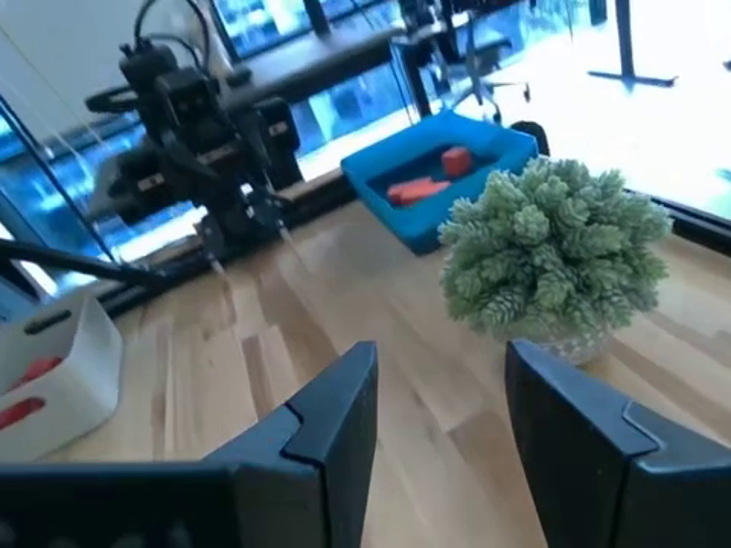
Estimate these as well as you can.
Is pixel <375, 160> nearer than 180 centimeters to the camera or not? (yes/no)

yes

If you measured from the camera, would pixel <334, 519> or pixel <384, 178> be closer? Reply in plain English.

In the comparison between pixel <334, 519> and pixel <384, 178>, the closer to the camera is pixel <334, 519>.

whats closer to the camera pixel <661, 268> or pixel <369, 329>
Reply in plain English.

Weighing pixel <661, 268> against pixel <369, 329> for camera distance, the nearer is pixel <661, 268>.

